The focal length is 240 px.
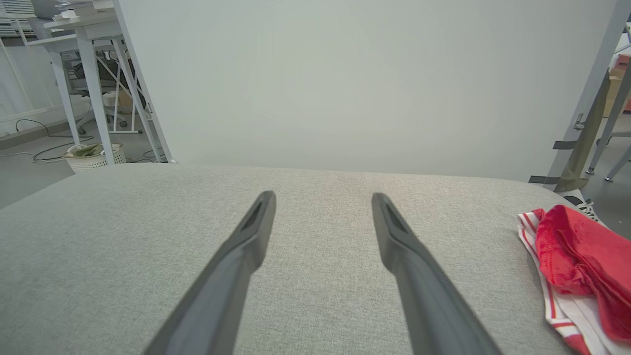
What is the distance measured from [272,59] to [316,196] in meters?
0.433

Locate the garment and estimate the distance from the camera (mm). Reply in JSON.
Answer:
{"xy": [577, 261], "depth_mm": 233}

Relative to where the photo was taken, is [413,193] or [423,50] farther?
[423,50]

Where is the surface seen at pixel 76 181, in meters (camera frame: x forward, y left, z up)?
(0.523, 0.538, -0.011)

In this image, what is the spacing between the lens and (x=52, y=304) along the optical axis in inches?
9.70

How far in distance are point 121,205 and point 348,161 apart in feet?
1.773

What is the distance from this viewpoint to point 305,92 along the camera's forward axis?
2.148 ft

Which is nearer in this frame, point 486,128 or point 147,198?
point 147,198

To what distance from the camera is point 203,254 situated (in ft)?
0.969

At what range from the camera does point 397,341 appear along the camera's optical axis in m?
0.203

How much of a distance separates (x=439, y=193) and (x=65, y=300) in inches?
20.47

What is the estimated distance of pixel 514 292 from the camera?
9.26 inches

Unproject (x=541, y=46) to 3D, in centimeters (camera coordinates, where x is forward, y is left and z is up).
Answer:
(46.6, -46.3, 26.7)

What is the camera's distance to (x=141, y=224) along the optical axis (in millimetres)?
352

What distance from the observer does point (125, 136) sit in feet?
7.165

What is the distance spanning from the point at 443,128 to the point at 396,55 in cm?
21.3

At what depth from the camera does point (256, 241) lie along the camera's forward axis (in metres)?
0.082
